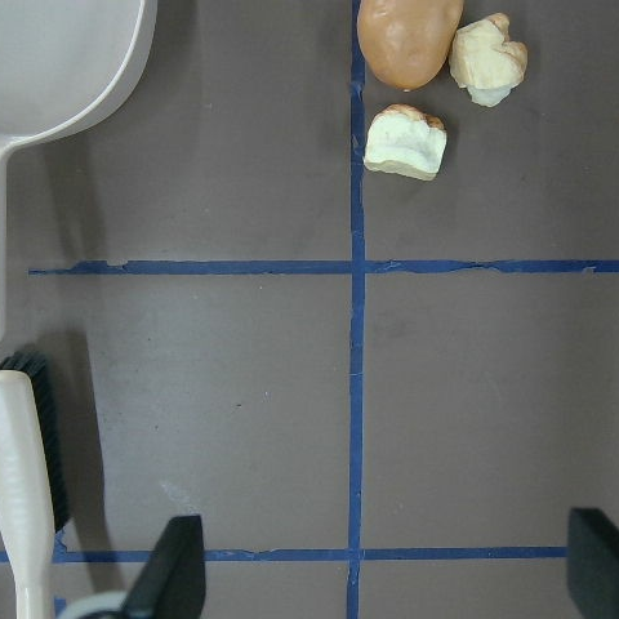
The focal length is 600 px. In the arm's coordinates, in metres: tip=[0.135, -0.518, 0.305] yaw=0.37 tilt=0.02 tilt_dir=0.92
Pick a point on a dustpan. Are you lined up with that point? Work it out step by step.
Dustpan: pixel (19, 74)
Spot straight below the gripper: (344, 345)
Gap right in the image ≈ -0.229 m
Gap up in the image ≈ 0.206 m
Image right, in the arm's axes = (cos(yaw), sin(yaw)) = (cos(0.37), sin(0.37)) = (0.932, 0.362)
Image up, in the arm's axes = (-sin(yaw), cos(yaw)) = (-0.362, 0.932)
Move = gap right × image right + gap up × image up = -0.229 × (0.932, 0.362) + 0.206 × (-0.362, 0.932) = (-0.288, 0.109) m
Target = tip + move = (0.135, -0.518) + (-0.288, 0.109) = (-0.153, -0.409) m
Length of the move = √((-0.288)² + 0.109²) = 0.308 m
Lined up (within 0.02 m)? 0.308 ≥ 0.02, so no
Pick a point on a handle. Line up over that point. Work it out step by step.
Handle: pixel (8, 419)
Spot straight below the gripper: (344, 345)
Gap right in the image ≈ -0.235 m
Gap up in the image ≈ -0.037 m
Image right, in the arm's axes = (cos(yaw), sin(yaw)) = (cos(0.37), sin(0.37)) = (0.932, 0.362)
Image up, in the arm's axes = (-sin(yaw), cos(yaw)) = (-0.362, 0.932)
Move = gap right × image right + gap up × image up = -0.235 × (0.932, 0.362) + (-0.037) × (-0.362, 0.932) = (-0.206, -0.120) m
Target = tip + move = (0.135, -0.518) + (-0.206, -0.120) = (-0.071, -0.638) m
Length of the move = √((-0.206)² + (-0.120)²) = 0.238 m
Lined up before the move (within 0.02 m)? 0.238 ≥ 0.02, so no
